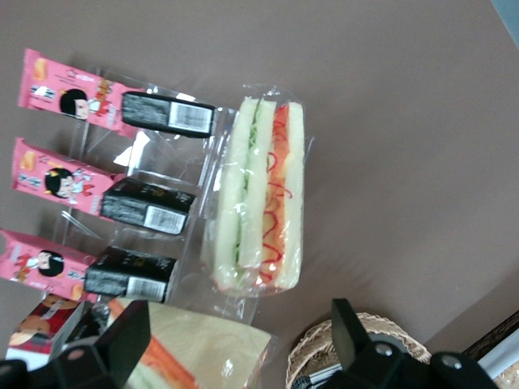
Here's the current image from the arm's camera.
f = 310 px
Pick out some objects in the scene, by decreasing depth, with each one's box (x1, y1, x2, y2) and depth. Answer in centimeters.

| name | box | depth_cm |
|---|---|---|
| woven basket | [285, 313, 431, 389] | 41.5 |
| clear plastic tray | [54, 69, 258, 324] | 39.7 |
| pink snack packet | [0, 229, 97, 302] | 35.1 |
| pink snack packet | [12, 138, 122, 216] | 33.0 |
| red snack box | [6, 294, 84, 370] | 32.6 |
| pink snack packet | [18, 49, 143, 139] | 31.1 |
| black box | [84, 246, 177, 302] | 28.3 |
| black box | [101, 177, 195, 234] | 26.6 |
| black box | [122, 92, 215, 138] | 25.0 |
| wrapped sandwich | [109, 298, 271, 389] | 23.4 |
| wrapped sandwich | [202, 98, 305, 296] | 17.8 |

